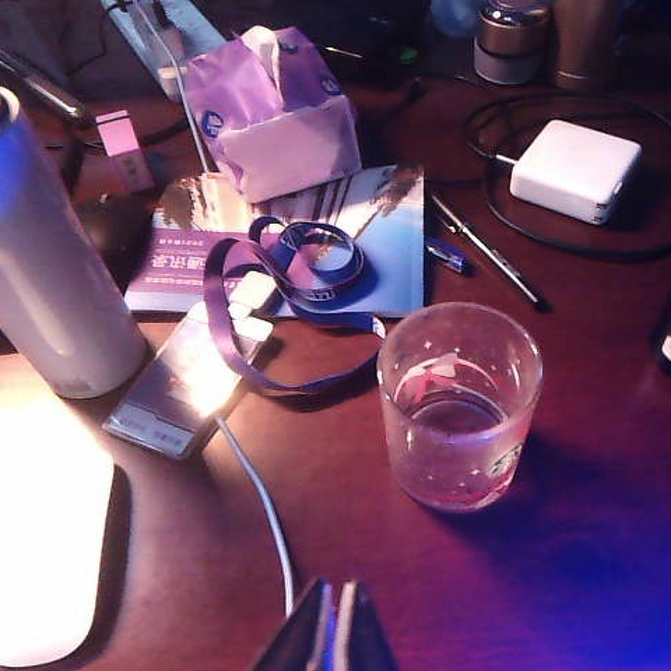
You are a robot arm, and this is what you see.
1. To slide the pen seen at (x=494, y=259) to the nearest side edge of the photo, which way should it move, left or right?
right
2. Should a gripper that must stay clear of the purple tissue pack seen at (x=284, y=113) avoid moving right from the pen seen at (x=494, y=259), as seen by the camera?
no
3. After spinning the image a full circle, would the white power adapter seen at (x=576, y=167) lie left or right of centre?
right
